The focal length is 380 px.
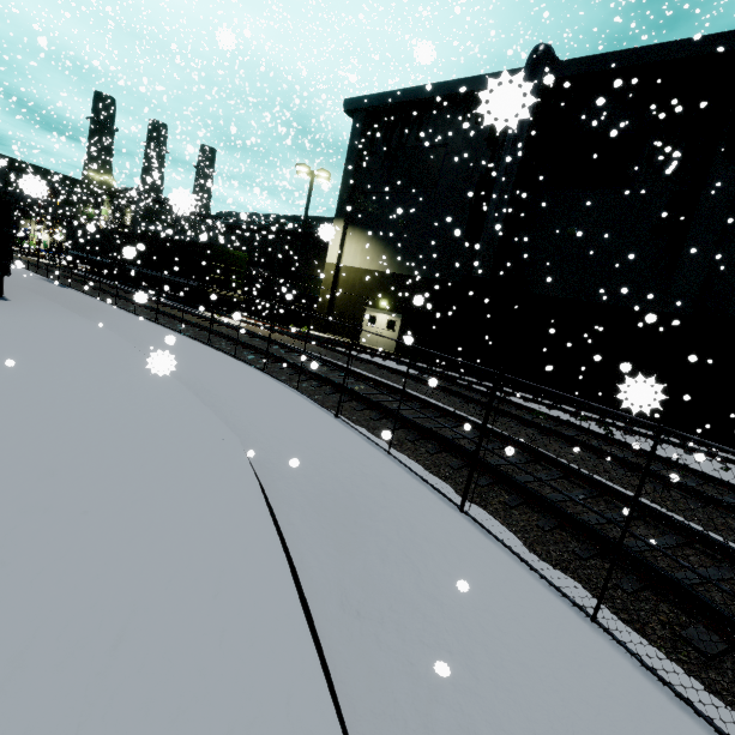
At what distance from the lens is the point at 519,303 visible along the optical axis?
2041cm

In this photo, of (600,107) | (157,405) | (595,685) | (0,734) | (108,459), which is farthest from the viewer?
(600,107)

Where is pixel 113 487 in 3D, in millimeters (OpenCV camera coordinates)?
(-2699, 1275, 4059)

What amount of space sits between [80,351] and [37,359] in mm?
1221

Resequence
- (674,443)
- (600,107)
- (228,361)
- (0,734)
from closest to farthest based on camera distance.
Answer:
1. (0,734)
2. (228,361)
3. (674,443)
4. (600,107)

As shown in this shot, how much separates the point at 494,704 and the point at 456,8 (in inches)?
585

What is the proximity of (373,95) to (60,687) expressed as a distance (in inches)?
1169

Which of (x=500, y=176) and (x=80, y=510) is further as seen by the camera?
(x=500, y=176)

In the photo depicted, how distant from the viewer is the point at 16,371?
22.5 ft

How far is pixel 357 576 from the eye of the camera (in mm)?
4134

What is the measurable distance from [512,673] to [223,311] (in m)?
26.4

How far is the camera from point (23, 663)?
86.7 inches

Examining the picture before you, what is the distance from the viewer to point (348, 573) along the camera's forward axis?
4.18 metres

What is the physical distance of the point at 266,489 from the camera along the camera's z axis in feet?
17.6

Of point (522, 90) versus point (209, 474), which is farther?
point (209, 474)

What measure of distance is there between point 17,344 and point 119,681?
917 cm

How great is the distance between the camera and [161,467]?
467cm

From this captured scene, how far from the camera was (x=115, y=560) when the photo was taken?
3097mm

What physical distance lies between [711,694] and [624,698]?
0.94m

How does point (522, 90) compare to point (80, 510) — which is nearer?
point (522, 90)

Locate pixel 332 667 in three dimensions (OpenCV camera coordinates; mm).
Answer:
(-286, 2457, 3114)

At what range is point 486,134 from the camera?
2147 cm

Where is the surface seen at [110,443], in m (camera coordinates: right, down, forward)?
(-3.34, 0.99, 4.99)
